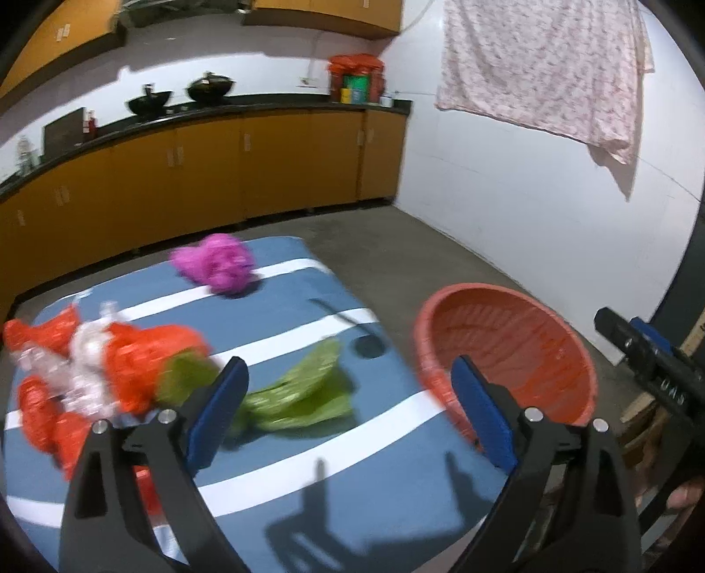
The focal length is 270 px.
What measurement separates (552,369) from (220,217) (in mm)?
1676

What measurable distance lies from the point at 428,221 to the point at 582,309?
119.9cm

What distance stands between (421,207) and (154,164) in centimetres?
176.8

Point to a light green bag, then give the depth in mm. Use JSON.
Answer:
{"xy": [303, 388], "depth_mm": 206}

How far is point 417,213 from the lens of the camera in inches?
75.53

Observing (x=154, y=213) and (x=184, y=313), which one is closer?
(x=184, y=313)

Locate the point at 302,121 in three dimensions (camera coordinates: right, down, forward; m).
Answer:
(-0.288, -0.984, 1.362)

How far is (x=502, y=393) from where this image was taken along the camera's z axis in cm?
7.8

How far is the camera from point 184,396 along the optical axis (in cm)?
14.0

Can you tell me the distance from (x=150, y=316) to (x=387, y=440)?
0.32 meters

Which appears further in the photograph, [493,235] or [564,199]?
[493,235]

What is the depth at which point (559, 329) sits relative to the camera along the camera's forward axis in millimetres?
335

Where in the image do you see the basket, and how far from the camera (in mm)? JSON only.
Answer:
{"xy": [507, 295], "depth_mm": 390}

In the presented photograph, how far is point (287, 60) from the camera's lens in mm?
1453

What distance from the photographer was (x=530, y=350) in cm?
38.4

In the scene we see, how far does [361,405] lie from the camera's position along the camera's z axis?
8.84 inches

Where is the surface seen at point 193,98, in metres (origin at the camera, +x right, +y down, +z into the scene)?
(-0.952, -1.149, 1.118)

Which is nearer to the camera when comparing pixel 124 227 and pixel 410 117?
pixel 124 227

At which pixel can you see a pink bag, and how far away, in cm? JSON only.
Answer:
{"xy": [220, 264], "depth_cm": 30.4}

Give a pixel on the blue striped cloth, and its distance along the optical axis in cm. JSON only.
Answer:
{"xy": [307, 450], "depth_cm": 18.7}

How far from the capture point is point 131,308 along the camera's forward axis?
28.6 centimetres
